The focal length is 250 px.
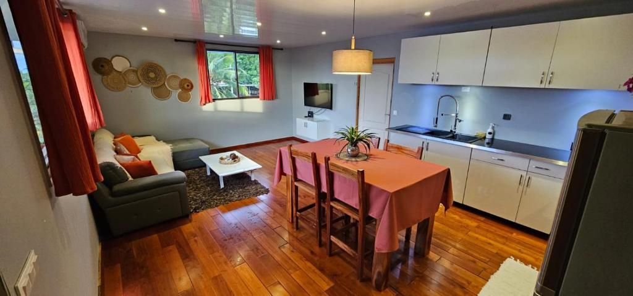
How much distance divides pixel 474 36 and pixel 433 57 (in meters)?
0.53

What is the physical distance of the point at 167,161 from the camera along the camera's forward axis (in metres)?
4.11

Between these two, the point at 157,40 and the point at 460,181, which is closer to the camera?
the point at 460,181

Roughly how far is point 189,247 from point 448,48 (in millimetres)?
3849

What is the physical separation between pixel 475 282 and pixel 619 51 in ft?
7.91

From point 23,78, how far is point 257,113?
5.33 meters

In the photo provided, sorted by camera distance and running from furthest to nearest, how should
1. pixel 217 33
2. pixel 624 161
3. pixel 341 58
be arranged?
pixel 217 33
pixel 341 58
pixel 624 161

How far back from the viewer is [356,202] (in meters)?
2.12

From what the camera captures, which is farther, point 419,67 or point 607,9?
point 419,67

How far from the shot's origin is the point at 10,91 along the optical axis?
3.08ft

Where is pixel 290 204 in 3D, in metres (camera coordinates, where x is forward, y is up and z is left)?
(2.99, -0.66, 0.31)

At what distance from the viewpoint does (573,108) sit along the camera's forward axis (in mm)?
2754

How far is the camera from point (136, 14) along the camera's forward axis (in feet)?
9.96

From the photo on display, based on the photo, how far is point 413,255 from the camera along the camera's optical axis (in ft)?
8.16

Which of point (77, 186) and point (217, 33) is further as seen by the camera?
point (217, 33)

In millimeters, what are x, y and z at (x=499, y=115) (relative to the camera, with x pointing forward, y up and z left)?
(3277, 417, -2357)

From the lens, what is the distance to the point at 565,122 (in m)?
2.81

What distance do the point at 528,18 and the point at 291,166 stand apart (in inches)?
125

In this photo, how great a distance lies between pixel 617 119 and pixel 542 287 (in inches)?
23.2

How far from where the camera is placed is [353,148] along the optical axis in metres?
2.54

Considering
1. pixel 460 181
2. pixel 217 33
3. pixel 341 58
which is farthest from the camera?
pixel 217 33

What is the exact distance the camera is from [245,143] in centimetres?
638

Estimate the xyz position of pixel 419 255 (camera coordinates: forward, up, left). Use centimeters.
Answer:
(248, -104, -100)
